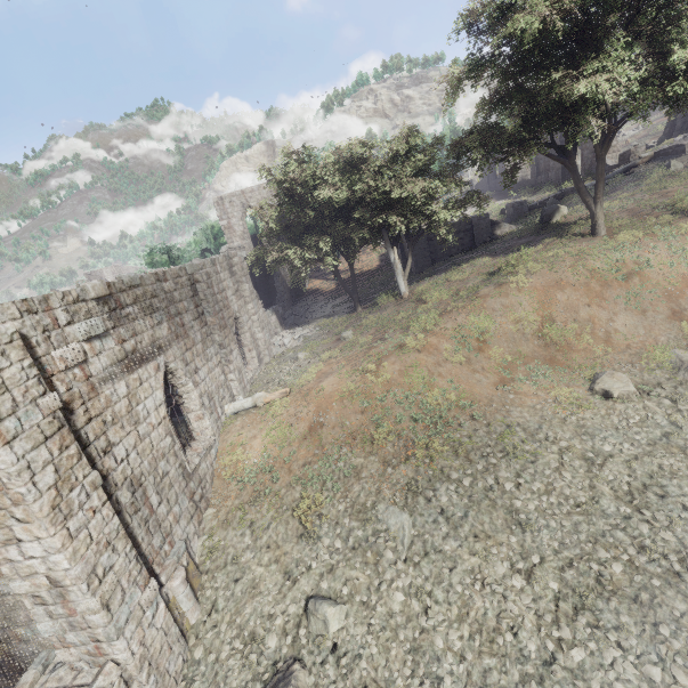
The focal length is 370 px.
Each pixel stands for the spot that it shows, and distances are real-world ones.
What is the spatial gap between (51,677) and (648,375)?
17.9 meters

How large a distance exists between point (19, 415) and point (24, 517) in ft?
5.66

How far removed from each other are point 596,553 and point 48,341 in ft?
41.5

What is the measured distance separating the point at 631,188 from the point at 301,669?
30.3 metres

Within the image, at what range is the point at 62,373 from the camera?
7490 millimetres

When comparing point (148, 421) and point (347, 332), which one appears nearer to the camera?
point (148, 421)

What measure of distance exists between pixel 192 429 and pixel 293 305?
2139 centimetres

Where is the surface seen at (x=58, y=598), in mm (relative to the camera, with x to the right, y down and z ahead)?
(-5264, 4696, 6513)

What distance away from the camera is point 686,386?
11.8 m

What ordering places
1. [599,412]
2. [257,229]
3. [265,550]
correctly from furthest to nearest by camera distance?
[257,229] > [599,412] > [265,550]

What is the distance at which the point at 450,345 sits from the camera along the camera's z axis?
1426 cm

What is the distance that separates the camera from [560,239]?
19475 mm

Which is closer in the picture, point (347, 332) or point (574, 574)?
point (574, 574)

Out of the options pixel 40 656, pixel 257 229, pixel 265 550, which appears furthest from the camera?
pixel 257 229

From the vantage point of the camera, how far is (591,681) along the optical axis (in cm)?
646

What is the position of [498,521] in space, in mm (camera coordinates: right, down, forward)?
(3866, 4482, 9157)

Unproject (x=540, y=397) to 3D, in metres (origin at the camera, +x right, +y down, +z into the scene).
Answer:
(6.68, 1.84, 12.56)

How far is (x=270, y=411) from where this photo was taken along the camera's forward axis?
43.5ft

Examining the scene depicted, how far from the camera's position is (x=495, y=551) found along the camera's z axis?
8.58 metres

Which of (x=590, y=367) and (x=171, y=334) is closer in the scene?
(x=171, y=334)

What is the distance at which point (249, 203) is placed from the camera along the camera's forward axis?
33.3 meters

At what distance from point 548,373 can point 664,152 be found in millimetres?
27301

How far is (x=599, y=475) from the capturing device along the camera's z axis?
9672 mm
